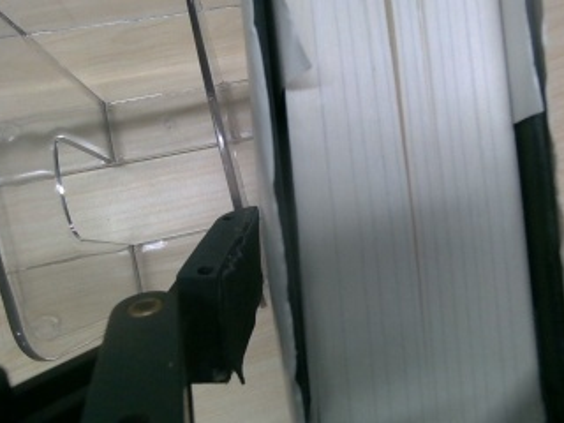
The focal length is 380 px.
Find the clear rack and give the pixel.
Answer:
[51,159]

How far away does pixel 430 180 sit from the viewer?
0.064 metres

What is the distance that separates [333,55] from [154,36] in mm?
242

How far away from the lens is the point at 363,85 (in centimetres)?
6.4

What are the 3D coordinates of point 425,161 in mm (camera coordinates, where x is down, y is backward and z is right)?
(-9, -64, 25)

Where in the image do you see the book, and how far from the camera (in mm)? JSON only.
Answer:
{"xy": [402, 212], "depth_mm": 64}

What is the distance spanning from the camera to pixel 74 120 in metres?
0.259

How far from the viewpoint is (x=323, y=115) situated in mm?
65

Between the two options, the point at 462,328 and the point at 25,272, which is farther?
the point at 25,272

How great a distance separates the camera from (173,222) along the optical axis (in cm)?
25.8

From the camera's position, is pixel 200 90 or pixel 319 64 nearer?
pixel 319 64

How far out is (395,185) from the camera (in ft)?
0.211

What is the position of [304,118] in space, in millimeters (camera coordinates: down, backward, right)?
(-16, -65, 4)

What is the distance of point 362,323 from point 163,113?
0.234 meters

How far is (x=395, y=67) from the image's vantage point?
2.52 inches

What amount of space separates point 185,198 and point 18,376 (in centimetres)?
14.5

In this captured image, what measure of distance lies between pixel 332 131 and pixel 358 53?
1.4cm

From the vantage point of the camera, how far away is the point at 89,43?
10.41 inches
